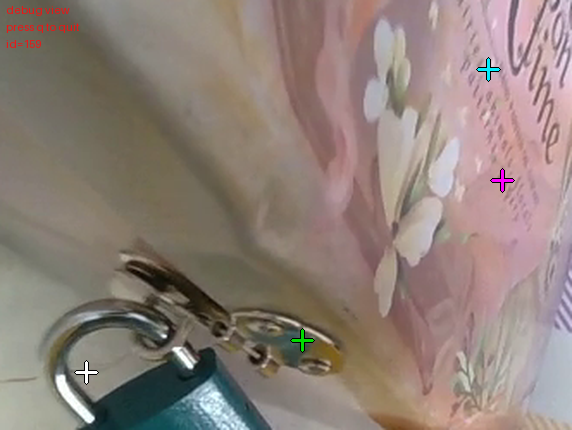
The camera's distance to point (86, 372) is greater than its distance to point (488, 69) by 6 cm.
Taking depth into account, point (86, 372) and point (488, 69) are 11 cm apart.
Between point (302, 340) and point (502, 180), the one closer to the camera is point (302, 340).
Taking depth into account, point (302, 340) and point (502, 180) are 5 cm apart.
